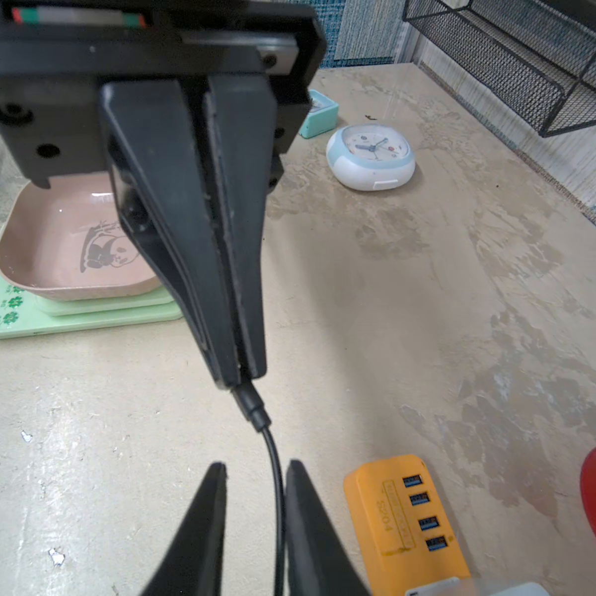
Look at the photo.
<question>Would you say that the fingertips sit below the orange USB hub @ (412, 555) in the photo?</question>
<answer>no</answer>
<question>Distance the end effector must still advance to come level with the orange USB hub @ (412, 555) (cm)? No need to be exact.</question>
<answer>5</answer>
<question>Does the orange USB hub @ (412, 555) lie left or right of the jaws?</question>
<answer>right</answer>
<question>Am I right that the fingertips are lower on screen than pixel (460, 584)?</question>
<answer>no</answer>
